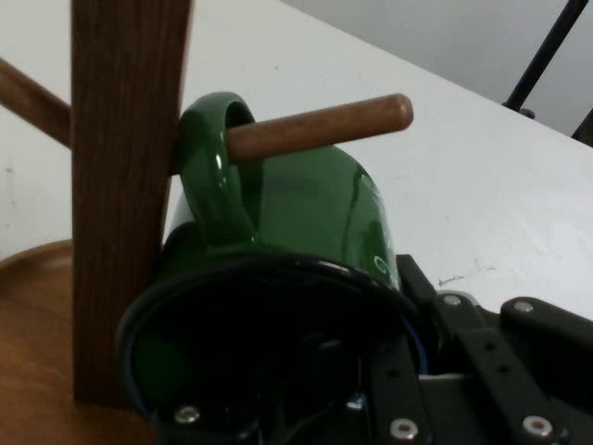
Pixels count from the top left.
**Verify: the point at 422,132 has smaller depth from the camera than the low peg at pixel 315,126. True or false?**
False.

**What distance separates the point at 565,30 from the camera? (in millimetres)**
617 mm.

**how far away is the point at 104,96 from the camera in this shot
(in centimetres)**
12.2 cm.

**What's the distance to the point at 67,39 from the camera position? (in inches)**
16.4 in.

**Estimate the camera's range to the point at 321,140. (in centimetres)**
13.9 cm.

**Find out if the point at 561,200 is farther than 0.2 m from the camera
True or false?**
True.

